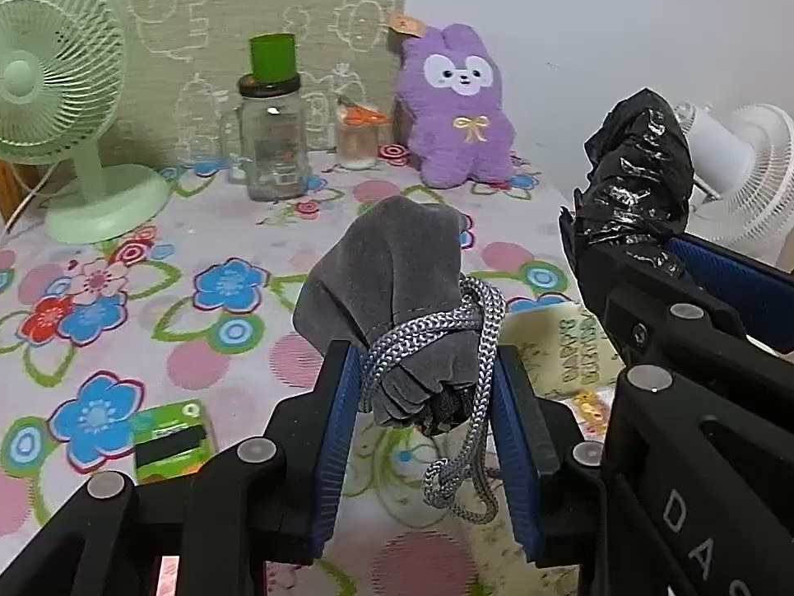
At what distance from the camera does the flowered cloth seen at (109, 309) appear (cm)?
approx. 40.2 cm
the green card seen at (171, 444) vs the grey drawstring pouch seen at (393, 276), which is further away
the green card
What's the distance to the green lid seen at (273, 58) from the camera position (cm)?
approx. 50.3 cm
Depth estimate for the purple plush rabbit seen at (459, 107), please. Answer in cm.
approx. 60.0 cm
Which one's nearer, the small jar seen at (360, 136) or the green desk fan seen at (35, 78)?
the green desk fan
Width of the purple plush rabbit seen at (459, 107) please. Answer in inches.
approx. 4.6 in
